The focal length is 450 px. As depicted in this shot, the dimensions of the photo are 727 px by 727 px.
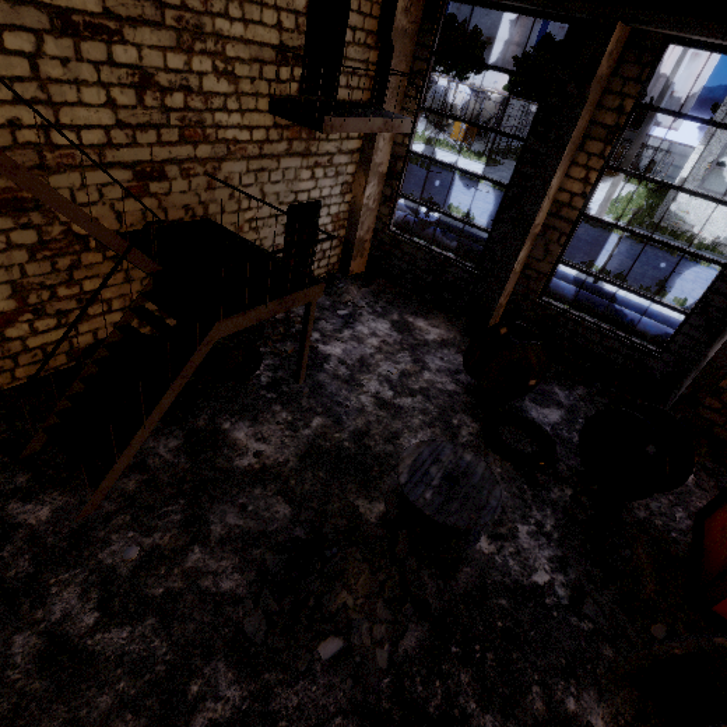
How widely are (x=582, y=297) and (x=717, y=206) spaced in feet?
67.7

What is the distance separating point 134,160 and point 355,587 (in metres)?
7.10

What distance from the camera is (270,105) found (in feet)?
28.1

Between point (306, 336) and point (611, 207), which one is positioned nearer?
point (306, 336)

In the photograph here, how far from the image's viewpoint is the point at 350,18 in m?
9.16

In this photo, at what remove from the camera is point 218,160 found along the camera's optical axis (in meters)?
8.27

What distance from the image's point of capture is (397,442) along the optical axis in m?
7.97

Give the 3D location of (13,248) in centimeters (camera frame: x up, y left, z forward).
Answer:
(161, 494, 627)

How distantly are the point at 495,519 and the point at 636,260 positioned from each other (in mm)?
20142

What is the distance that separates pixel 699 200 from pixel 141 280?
31.4 meters

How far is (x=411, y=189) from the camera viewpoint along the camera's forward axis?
79.7 feet

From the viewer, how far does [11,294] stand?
21.4 ft

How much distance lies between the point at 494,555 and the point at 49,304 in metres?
7.85

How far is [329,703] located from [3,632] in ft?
11.4

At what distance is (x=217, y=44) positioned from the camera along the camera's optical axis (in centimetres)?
725

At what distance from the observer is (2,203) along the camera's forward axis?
19.4 feet

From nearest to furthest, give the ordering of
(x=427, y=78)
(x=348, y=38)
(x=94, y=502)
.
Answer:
(x=94, y=502)
(x=348, y=38)
(x=427, y=78)

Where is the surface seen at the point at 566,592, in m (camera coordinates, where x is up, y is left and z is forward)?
(-3.24, -2.87, 6.25)

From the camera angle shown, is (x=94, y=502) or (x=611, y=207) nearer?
(x=94, y=502)

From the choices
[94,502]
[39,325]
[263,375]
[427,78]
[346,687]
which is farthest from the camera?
[427,78]

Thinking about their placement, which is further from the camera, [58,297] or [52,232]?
[58,297]

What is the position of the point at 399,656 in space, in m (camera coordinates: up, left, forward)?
(-3.41, -0.41, 5.07)

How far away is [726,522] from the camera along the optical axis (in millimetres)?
7103
